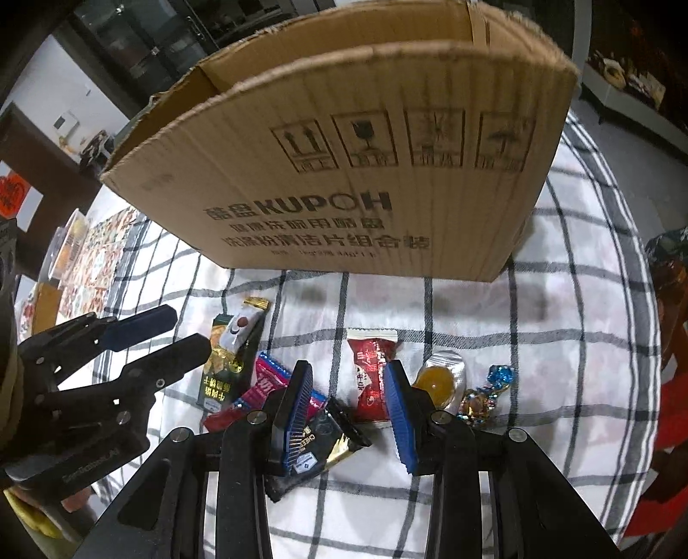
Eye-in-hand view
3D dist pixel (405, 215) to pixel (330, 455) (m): 0.146
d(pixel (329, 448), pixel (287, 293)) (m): 0.120
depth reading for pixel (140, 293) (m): 0.277
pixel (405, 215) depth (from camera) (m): 0.109
